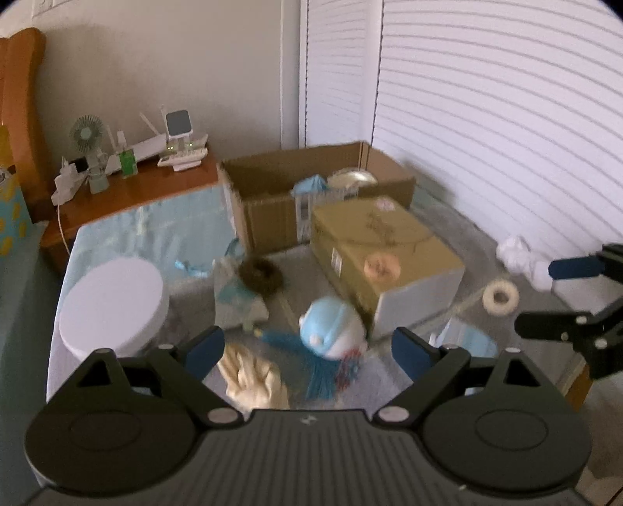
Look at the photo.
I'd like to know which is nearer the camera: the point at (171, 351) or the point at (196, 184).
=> point at (171, 351)
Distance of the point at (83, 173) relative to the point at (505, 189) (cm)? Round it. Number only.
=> 99
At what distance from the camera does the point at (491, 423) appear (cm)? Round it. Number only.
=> 5
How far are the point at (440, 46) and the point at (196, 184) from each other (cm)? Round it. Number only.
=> 55
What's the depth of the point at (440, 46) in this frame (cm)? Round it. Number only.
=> 33
